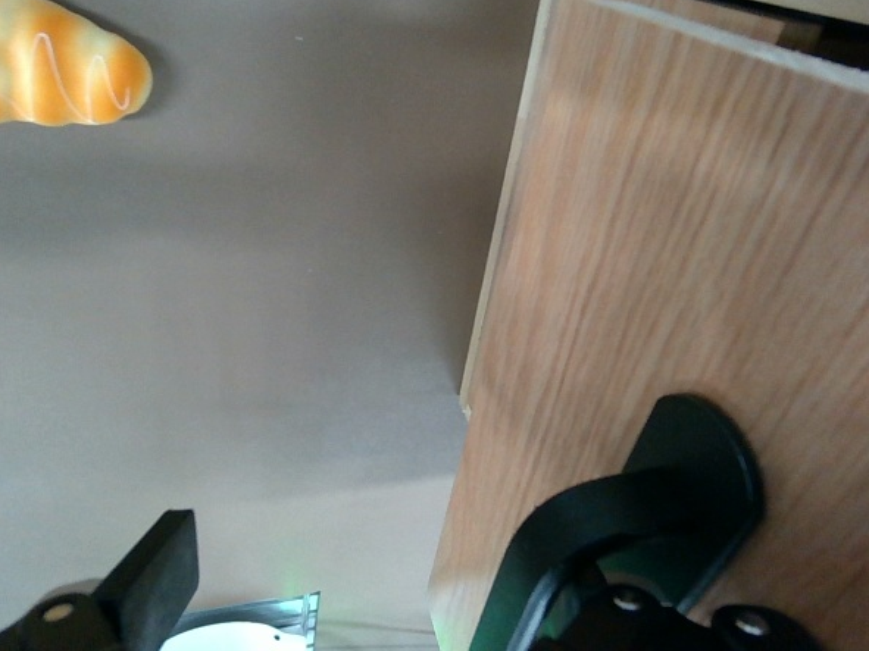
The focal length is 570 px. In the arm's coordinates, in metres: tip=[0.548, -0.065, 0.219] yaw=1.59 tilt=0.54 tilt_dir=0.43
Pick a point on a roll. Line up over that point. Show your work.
Roll: at (24, 49)
Going straight down, the gripper lands at: (291, 176)
Offset right in the picture ≈ -0.104 m
Offset up in the picture ≈ 0.083 m
Picture right, in the arm's axes = (cos(yaw), sin(yaw)) = (cos(1.59), sin(1.59)) = (-0.019, 1.000)
Picture up, in the arm's axes = (-sin(yaw), cos(yaw)) = (-1.000, -0.019)
Move = offset right · picture right + offset up · picture up = -0.104 · (-0.019, 1.000) + 0.083 · (-1.000, -0.019) = (-0.081, -0.106) m
New position = tip + move = (0.548, -0.065) + (-0.081, -0.106) = (0.467, -0.171) m
Distance to move = √((-0.081)² + (-0.106)²) = 0.133 m
Lined up already (within 0.02 m)? 0.133 ≥ 0.02, so no
